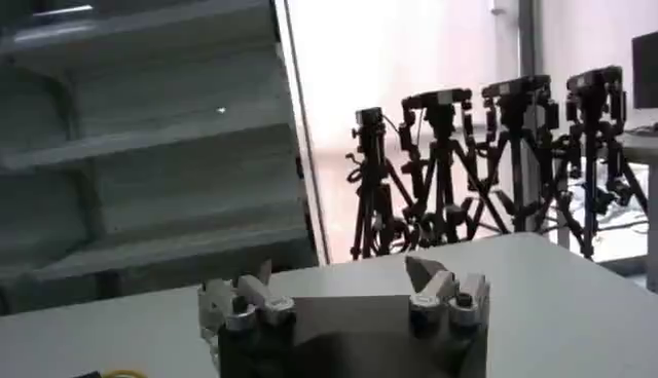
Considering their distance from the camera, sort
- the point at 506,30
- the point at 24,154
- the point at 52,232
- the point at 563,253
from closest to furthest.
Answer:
the point at 563,253 → the point at 24,154 → the point at 52,232 → the point at 506,30

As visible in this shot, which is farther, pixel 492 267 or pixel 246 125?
pixel 246 125

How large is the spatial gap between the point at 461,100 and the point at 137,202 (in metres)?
1.340

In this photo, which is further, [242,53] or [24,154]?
[242,53]

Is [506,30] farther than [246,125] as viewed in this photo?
Yes

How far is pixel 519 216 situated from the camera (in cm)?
125.5

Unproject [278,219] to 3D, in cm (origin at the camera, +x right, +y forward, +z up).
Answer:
(-18.8, 117.8, -8.9)

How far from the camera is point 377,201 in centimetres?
111.8

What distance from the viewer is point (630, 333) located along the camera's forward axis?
33.1cm

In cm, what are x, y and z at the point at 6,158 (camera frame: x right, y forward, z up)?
(-98.9, 100.9, 10.7)

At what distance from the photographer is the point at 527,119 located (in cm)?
125.3

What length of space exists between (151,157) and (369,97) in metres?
0.989

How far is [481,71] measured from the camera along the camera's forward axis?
164.1cm

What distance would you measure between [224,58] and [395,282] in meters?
1.181

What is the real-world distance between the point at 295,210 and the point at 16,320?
2.690ft

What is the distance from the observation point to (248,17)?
1.080 meters

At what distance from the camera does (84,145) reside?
39.41 inches

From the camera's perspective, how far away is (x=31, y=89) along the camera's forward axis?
3.833ft

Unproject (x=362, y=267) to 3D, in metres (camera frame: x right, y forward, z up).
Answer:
(0.052, 0.569, -0.125)

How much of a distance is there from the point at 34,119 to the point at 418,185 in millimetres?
1377

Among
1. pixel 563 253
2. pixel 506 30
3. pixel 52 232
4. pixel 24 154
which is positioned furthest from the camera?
pixel 506 30

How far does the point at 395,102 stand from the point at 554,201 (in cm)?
80.0

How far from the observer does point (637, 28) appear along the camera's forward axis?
1621 mm
